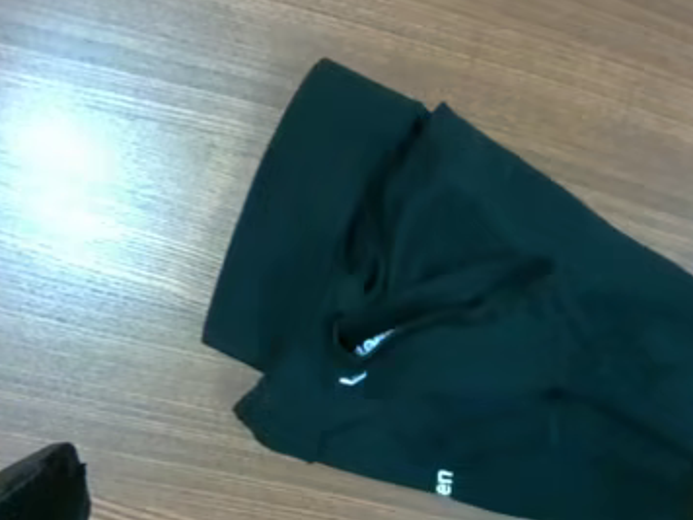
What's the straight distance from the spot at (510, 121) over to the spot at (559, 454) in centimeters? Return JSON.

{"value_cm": 21.7}

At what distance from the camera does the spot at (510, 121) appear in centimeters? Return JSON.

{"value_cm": 41.4}

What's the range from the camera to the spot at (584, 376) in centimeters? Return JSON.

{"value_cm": 38.5}

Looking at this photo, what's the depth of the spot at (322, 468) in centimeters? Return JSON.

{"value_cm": 39.3}

